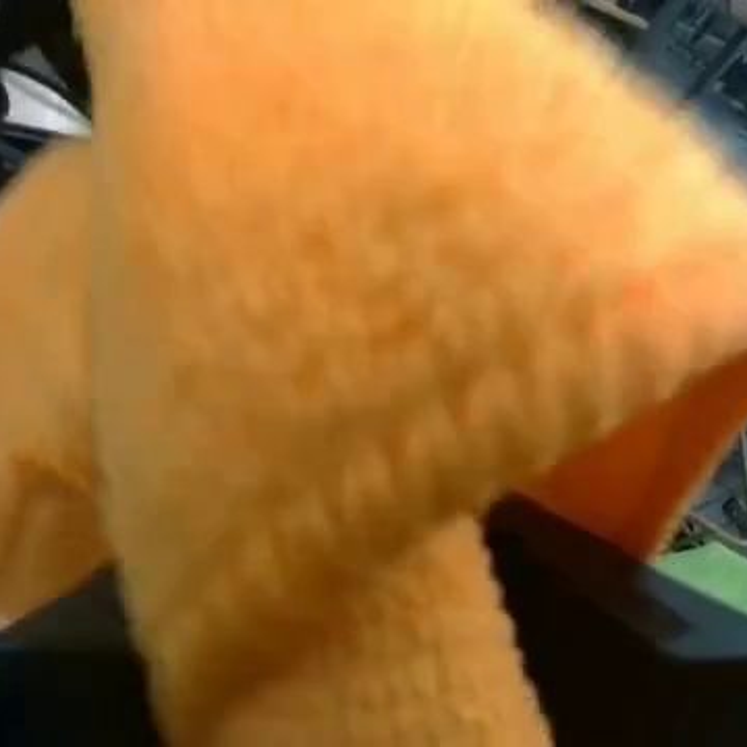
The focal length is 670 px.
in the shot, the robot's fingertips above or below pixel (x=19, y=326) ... Below
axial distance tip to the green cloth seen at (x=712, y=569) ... 26.5 centimeters
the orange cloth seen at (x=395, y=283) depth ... 6.3 centimeters
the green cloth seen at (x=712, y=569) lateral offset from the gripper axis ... Right by 26.1 centimeters
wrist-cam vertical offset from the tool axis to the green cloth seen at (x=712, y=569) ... Down by 21.3 centimeters
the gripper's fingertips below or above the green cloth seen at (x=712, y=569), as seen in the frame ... Above
